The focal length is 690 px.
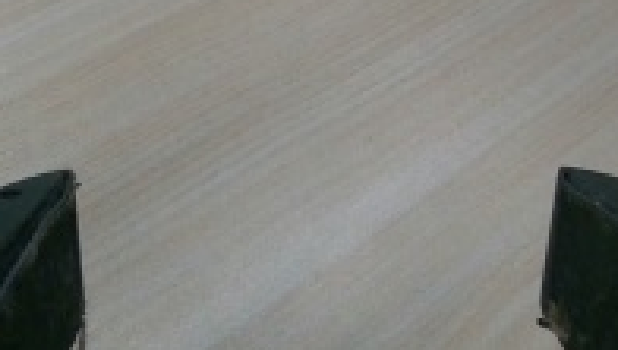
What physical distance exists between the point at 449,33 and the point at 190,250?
0.309 ft

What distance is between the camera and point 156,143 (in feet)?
0.519

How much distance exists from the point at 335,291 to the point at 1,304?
0.082m

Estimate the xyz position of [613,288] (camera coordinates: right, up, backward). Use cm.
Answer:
(3.6, -1.4, -8.5)

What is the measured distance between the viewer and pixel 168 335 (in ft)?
0.439

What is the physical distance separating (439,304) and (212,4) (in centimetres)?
10.0

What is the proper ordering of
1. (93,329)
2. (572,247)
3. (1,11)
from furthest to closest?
(1,11) > (93,329) > (572,247)

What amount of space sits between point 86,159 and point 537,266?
0.103m

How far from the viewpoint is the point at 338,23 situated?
18.6 cm

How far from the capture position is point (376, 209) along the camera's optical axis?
15.5 cm

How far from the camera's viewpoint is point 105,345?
131 millimetres

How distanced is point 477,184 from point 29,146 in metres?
0.104

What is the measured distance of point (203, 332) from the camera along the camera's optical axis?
0.135m

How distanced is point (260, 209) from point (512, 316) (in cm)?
5.7

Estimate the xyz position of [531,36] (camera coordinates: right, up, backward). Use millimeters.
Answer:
(60, 38, -191)

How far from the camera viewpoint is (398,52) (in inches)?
7.18

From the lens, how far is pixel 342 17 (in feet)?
0.614

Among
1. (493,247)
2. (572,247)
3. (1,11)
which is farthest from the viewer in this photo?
(1,11)

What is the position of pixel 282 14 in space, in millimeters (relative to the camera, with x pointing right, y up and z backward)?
(-8, 44, -186)

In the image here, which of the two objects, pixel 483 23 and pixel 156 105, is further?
pixel 483 23

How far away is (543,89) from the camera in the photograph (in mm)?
180

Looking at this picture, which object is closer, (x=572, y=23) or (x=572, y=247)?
(x=572, y=247)

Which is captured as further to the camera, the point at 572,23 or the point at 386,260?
the point at 572,23
